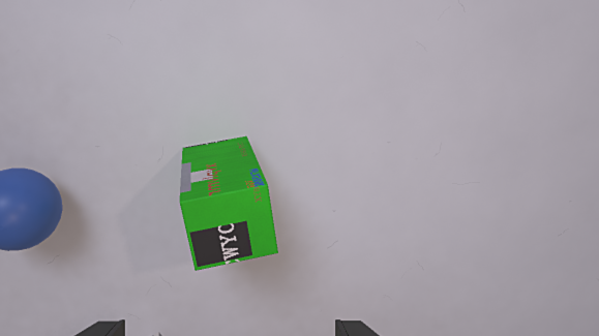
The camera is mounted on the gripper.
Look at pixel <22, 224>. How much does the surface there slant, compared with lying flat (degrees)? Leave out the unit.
24

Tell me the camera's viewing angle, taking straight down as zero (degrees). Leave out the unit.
24

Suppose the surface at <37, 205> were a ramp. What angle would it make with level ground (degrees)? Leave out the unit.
52

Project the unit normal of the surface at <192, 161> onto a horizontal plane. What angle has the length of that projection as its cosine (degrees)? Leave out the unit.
0

